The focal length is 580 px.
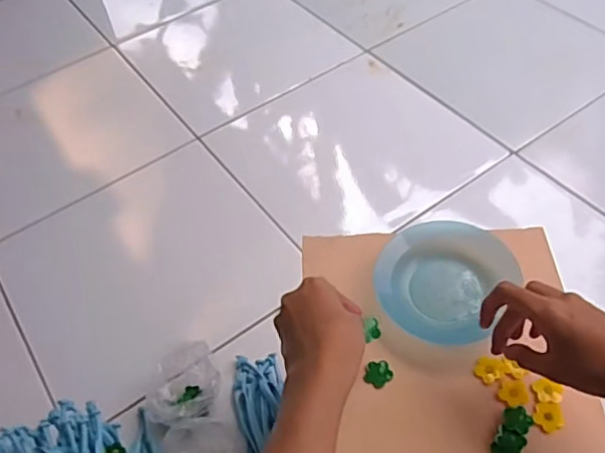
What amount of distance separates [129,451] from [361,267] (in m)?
0.376

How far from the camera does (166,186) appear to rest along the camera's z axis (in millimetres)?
972

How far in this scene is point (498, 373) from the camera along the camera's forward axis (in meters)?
0.479

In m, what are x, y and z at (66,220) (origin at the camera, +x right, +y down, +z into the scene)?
(-0.379, -0.009, 0.958)

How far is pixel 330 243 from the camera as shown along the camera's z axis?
57.4cm

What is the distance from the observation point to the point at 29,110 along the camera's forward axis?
3.705 ft

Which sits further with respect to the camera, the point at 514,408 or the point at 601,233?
the point at 601,233

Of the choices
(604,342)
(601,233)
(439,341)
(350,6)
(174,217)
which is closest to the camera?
(604,342)

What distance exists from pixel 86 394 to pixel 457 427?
526 mm

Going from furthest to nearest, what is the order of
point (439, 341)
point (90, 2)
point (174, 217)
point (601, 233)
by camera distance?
point (90, 2) > point (174, 217) > point (601, 233) > point (439, 341)

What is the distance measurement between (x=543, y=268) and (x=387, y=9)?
0.828 m

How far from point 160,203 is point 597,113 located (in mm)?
1161

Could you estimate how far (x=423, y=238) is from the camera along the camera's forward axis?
543 millimetres

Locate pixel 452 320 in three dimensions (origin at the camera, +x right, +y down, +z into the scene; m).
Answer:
(0.135, 0.084, 0.515)

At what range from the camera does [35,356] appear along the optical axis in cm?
81.6

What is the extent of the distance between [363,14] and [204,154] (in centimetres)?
50.3

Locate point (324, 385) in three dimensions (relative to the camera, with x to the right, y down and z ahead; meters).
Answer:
(0.013, 0.095, 0.347)

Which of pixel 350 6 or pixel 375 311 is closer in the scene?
pixel 375 311

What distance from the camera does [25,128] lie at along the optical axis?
1.100 meters

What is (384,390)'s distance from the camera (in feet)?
1.594

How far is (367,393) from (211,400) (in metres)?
0.304

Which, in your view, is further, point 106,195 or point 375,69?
point 375,69

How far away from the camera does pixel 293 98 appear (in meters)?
1.129
